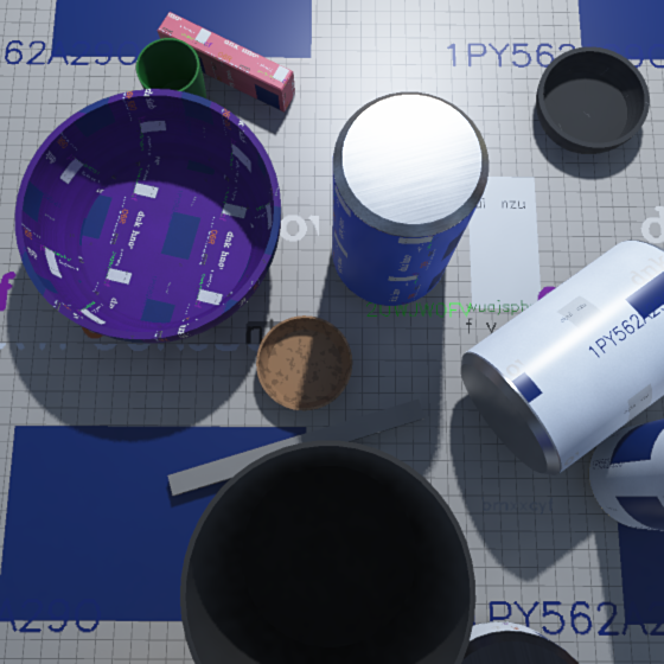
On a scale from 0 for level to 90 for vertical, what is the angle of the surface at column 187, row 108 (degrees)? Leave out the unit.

85

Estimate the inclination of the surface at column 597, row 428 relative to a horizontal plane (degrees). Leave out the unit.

51

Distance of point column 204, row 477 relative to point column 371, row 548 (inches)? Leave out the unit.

3.8

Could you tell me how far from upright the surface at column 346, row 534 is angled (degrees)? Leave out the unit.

90

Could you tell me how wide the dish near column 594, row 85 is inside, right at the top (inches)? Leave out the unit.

2.3

